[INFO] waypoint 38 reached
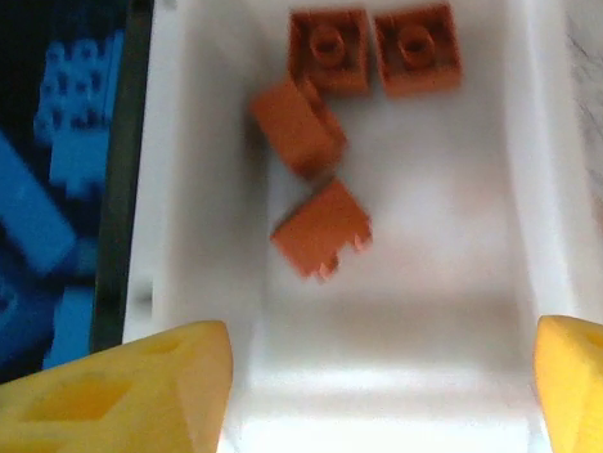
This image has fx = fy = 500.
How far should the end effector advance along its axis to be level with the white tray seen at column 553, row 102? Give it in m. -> Still 0.054 m.
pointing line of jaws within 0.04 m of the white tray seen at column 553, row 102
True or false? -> False
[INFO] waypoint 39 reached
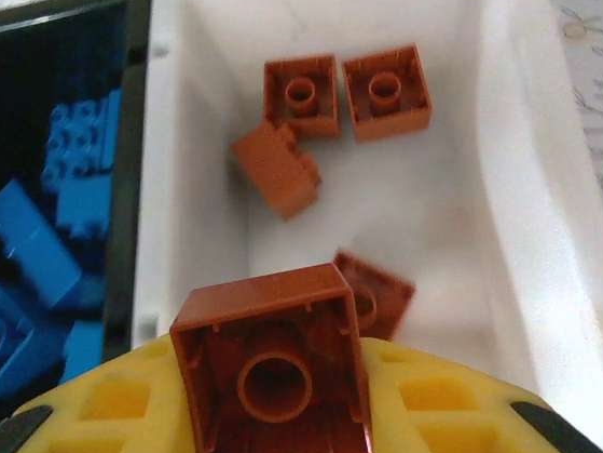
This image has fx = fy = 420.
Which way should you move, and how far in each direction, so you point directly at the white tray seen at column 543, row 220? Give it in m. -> Move 0.069 m right and 0.020 m up to align with the white tray seen at column 543, row 220.
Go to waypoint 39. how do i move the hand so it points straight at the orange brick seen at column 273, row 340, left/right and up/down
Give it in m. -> It needs 0.002 m left and 0.016 m up.
